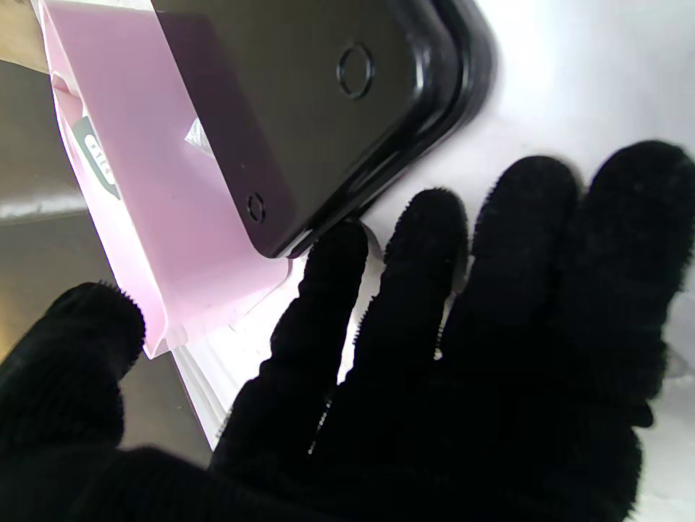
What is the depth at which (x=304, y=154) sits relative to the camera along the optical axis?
135 millimetres

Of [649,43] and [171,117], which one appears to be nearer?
[649,43]

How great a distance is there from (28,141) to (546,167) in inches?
23.69

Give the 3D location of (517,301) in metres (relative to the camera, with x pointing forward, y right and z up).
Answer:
(0.096, 0.040, -0.010)

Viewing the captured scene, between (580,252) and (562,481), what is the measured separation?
48 mm

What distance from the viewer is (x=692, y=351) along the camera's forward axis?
8.1 centimetres

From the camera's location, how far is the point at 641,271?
0.08 m

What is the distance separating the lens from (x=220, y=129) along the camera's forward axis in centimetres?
15.5

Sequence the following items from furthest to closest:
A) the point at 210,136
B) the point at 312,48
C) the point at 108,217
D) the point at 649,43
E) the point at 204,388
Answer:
the point at 204,388
the point at 108,217
the point at 210,136
the point at 312,48
the point at 649,43

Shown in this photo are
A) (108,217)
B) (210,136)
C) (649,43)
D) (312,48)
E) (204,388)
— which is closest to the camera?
(649,43)

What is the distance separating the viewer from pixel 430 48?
3.21 inches

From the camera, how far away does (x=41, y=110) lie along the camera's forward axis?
19.80 inches

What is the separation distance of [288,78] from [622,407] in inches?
5.04

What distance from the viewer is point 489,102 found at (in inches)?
3.89

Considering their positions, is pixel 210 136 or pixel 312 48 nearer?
pixel 312 48

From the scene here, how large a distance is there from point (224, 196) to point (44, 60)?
57.1cm

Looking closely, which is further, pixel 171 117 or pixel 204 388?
pixel 204 388

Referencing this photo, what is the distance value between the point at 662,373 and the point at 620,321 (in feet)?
0.05

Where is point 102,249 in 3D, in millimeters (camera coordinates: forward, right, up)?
(474, -303, 14)

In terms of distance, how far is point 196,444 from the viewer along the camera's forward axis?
0.45m

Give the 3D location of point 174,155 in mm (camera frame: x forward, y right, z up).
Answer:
(168, -75, 45)

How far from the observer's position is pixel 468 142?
0.349 feet
